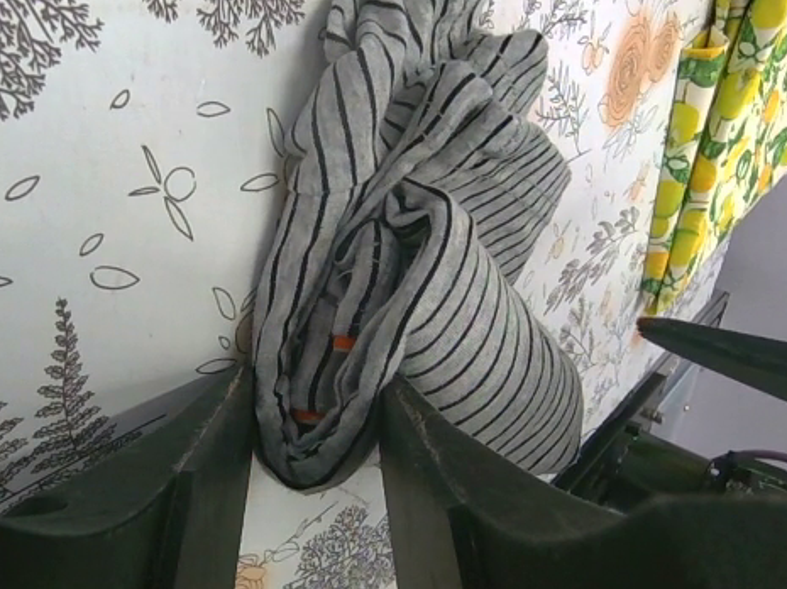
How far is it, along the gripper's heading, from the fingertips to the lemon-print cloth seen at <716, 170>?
20.4 centimeters or so.
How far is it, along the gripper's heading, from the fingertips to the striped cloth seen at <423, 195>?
2.5 centimeters or so.
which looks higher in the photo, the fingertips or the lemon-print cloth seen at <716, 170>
In the photo, the lemon-print cloth seen at <716, 170> appears higher than the fingertips.
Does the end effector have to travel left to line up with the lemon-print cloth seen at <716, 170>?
no
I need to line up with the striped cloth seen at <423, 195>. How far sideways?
Best guess: 2.3 centimeters right.
